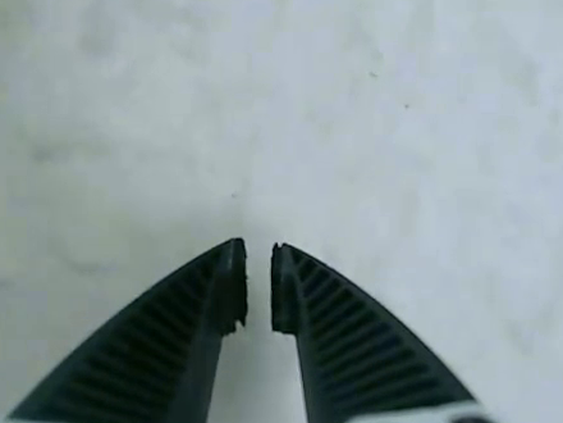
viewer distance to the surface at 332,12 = 5.4 inches.
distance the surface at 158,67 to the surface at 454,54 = 2.8 inches.
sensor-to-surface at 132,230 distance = 5.3 inches.
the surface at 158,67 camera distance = 5.4 inches.
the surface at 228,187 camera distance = 5.3 inches.
